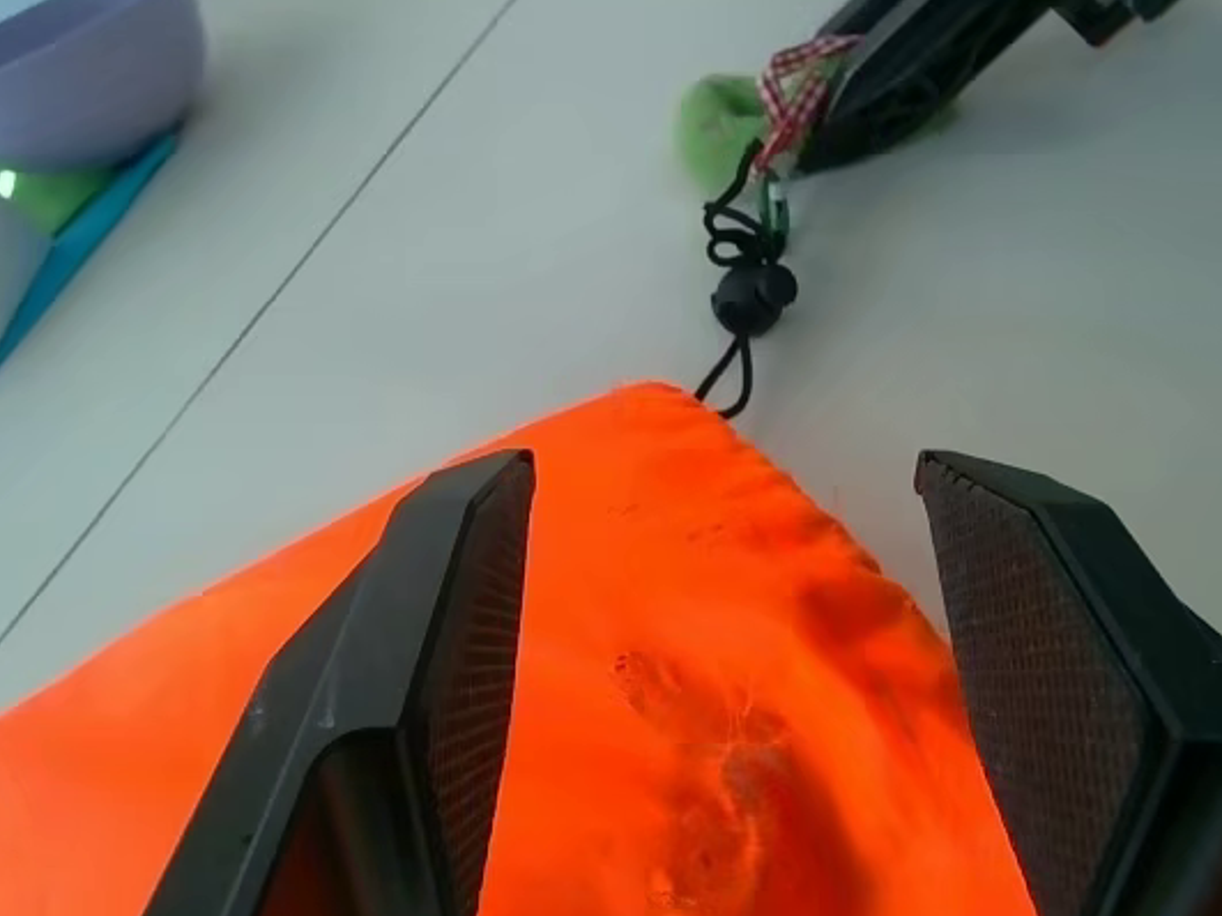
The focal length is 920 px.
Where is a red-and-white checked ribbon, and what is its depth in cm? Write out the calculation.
Pixel: (799, 65)
Edge pixels: (759, 76), (820, 109)
Size in the image = sqrt((820 - 759)**2 + (109 - 76)**2) = 69 px
Actual size ~ 1.7 cm
Distance from the camera = focal length * actual size / size in the image = 920 * 1.7 / 69 = 22.7 cm
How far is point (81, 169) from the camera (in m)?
0.409
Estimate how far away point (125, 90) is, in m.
0.393
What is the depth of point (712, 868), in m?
0.123
